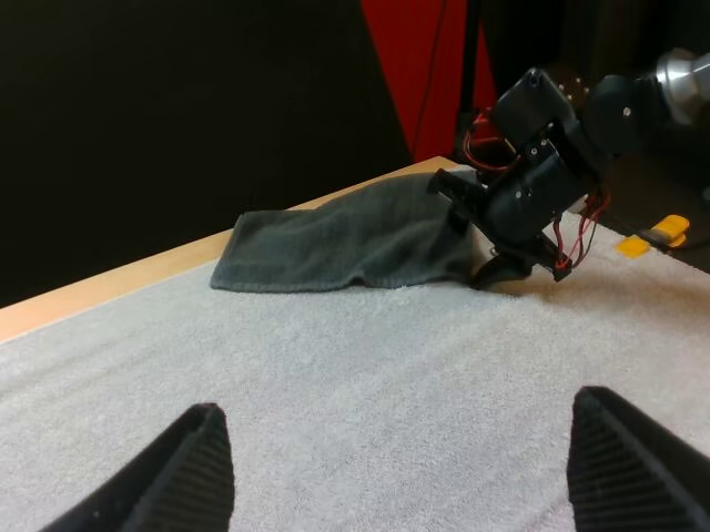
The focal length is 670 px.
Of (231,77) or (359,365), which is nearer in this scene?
(359,365)

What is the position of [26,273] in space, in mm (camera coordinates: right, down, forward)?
(-505, -7, 1003)

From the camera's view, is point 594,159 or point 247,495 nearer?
point 247,495

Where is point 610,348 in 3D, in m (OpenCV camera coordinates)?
(0.211, 0.062, 0.596)

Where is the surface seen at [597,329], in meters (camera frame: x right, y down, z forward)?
(0.207, 0.047, 0.617)

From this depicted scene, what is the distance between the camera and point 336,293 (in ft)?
2.201

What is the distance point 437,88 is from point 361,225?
1.944 feet

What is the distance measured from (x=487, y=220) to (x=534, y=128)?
9.6cm

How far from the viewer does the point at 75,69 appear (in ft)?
2.957

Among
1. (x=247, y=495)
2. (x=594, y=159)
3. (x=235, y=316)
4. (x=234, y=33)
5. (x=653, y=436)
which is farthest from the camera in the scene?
(x=234, y=33)

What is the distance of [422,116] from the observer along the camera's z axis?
1.274 meters

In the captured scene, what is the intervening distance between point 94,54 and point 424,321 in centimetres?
60.1

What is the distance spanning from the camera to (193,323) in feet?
2.082

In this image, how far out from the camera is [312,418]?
53.0cm

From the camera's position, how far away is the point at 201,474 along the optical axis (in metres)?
0.091

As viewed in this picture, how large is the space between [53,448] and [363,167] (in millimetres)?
848

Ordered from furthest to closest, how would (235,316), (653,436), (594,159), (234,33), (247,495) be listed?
(234,33) > (235,316) > (594,159) > (247,495) > (653,436)

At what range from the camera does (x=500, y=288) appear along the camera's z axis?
0.673m

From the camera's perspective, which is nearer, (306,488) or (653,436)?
(653,436)

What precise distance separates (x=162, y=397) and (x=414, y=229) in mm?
341

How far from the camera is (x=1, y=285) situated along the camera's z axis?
0.996 metres

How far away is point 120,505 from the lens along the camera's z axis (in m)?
0.073

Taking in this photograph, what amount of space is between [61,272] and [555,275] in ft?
2.471
